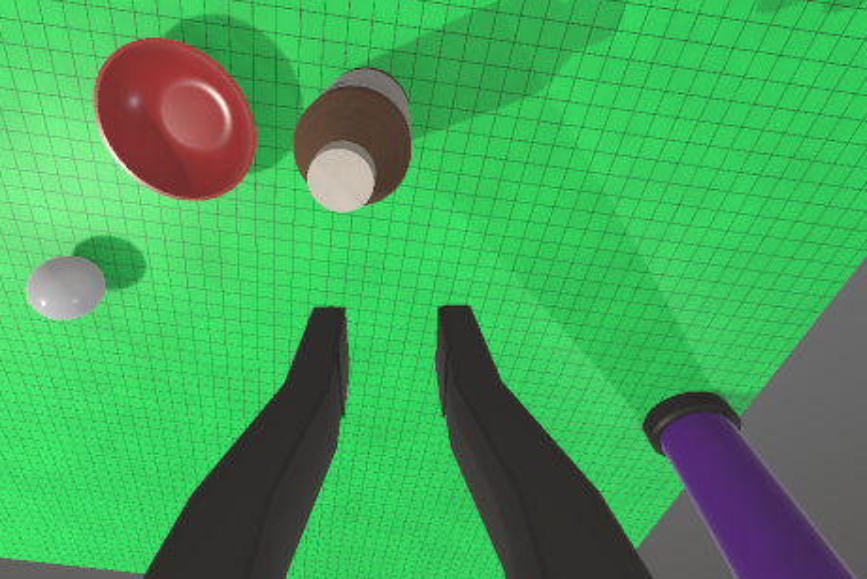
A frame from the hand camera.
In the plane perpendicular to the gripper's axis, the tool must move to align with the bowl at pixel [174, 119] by 0.17 m to the left and 0.02 m up.
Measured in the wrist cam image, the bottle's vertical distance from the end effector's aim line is 0.04 m up.
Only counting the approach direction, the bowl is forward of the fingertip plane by 0.23 m.
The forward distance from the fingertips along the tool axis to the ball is 0.20 m.
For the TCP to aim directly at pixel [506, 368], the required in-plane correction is 0.12 m to the right and 0.23 m down.
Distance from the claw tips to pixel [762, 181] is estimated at 0.37 m.
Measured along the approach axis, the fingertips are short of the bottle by 0.10 m.
